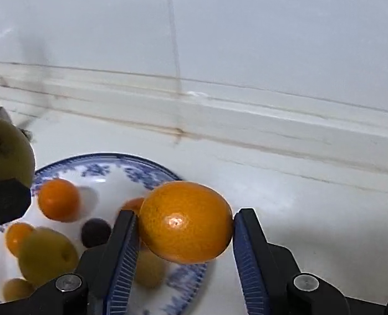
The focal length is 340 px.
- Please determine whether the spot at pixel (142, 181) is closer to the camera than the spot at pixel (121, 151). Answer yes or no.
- Yes
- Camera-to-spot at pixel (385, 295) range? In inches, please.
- 8.7 inches
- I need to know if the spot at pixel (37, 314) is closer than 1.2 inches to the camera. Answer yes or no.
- No
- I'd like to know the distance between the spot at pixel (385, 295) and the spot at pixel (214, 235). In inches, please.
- 7.6 inches
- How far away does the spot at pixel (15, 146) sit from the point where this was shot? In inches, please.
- 5.9 inches
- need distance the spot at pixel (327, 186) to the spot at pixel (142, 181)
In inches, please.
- 7.0 inches
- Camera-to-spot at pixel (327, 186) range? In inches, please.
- 12.2 inches
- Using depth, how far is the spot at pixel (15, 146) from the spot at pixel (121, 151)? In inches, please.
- 9.0 inches
